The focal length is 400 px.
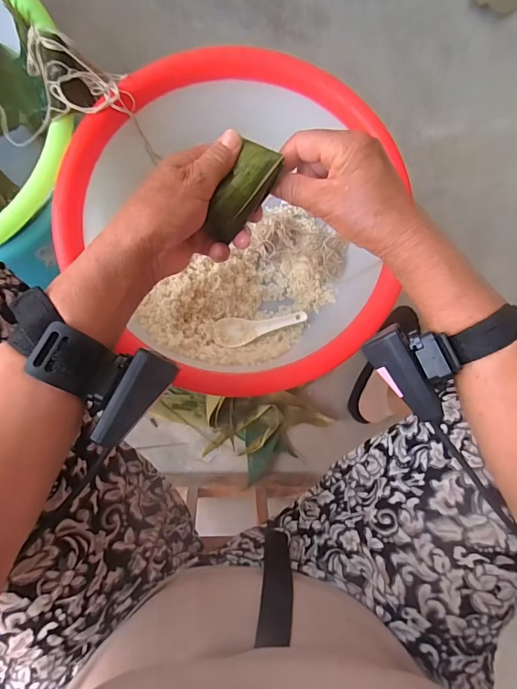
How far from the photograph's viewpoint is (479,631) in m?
0.307

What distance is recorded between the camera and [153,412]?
729mm

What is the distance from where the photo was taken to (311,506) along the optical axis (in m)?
0.433

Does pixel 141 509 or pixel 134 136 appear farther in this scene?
pixel 134 136

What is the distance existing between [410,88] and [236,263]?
743mm

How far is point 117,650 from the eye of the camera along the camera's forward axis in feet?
0.928

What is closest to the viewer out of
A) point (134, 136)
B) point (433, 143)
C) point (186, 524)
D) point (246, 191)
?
point (246, 191)

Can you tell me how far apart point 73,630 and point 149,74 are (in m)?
0.514

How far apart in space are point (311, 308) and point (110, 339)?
31.8 cm

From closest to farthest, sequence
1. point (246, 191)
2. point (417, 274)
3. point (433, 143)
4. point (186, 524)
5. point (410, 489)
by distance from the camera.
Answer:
1. point (417, 274)
2. point (246, 191)
3. point (410, 489)
4. point (186, 524)
5. point (433, 143)

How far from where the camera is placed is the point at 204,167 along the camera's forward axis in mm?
280

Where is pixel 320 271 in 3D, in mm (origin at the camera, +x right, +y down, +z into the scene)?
(82, -97, 526)

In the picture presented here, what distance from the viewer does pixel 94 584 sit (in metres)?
0.304

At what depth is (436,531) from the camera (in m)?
0.319

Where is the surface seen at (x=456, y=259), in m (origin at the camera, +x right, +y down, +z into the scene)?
(0.129, -0.055, 0.257)

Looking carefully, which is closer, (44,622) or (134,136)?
(44,622)

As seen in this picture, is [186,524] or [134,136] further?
[134,136]

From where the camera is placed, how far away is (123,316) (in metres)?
0.268

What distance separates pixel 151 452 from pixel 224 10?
3.208 feet

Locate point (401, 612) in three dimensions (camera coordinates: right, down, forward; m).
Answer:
(0.115, 0.216, 0.319)

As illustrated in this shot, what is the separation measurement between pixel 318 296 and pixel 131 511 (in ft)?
1.098

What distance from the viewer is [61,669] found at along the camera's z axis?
0.285 meters

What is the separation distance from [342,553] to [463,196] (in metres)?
0.843
